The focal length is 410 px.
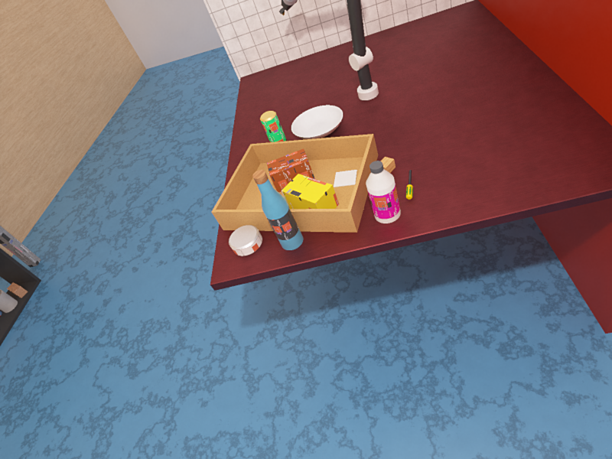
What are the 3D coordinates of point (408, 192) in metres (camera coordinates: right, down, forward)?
(0.260, -0.094, 1.043)

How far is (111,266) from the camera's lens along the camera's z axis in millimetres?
2315

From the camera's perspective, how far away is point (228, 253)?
111.5 cm

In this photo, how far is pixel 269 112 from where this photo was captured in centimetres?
129.7

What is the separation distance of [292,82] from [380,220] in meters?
0.924

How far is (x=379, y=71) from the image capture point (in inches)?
60.45

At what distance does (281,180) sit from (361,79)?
1.581 ft

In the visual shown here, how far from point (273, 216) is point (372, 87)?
0.698 meters

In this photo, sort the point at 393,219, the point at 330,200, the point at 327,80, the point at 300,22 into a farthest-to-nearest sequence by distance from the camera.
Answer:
1. the point at 300,22
2. the point at 327,80
3. the point at 330,200
4. the point at 393,219

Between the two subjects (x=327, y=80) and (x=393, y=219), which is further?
(x=327, y=80)

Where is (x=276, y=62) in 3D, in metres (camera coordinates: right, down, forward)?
(-0.132, -0.747, 1.845)

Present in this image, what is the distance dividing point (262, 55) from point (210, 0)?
0.959 ft

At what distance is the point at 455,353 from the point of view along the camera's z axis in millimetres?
1415

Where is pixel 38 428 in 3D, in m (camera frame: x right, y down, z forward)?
(-1.118, 0.830, 1.726)

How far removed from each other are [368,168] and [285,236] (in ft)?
0.978

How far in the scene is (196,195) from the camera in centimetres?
253.5

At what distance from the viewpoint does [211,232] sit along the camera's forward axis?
2253 mm

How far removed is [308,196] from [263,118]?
0.372 meters

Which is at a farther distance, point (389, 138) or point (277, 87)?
point (277, 87)

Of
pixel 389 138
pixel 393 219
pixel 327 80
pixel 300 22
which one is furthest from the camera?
pixel 300 22

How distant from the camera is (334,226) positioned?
103.1cm

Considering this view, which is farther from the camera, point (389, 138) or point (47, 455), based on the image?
point (47, 455)

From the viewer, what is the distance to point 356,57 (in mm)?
1319
